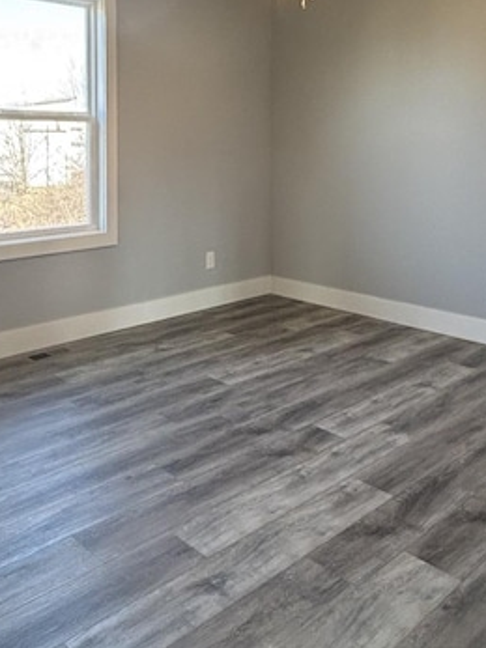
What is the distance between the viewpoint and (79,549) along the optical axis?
217 centimetres

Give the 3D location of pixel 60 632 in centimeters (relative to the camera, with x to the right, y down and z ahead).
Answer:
(-49, 76, 185)

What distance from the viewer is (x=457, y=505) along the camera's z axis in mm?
2539

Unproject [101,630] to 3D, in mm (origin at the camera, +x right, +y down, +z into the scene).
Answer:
(-386, 757, 1868)

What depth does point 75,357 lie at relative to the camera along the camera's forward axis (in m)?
3.78

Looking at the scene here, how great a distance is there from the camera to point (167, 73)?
4.13 m

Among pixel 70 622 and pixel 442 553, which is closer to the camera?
pixel 70 622

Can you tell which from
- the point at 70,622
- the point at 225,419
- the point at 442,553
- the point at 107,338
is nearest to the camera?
the point at 70,622

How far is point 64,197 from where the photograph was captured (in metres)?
3.86

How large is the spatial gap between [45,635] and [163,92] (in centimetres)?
332

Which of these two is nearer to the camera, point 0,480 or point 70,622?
point 70,622

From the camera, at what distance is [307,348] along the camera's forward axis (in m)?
4.11

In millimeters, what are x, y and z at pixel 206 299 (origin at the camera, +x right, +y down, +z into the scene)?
(-298, -234, 4887)

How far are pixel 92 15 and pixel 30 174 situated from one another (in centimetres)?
110

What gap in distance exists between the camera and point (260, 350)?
4039 millimetres

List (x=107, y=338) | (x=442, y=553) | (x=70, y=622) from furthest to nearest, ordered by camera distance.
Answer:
(x=107, y=338)
(x=442, y=553)
(x=70, y=622)

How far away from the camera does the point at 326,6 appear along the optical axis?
4.43 m

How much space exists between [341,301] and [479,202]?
4.23 ft

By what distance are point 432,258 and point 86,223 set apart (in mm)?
2300

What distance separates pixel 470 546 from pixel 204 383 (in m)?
1.52

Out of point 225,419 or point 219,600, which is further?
point 225,419

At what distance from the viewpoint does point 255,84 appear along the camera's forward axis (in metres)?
4.78

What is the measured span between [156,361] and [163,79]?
75.1 inches
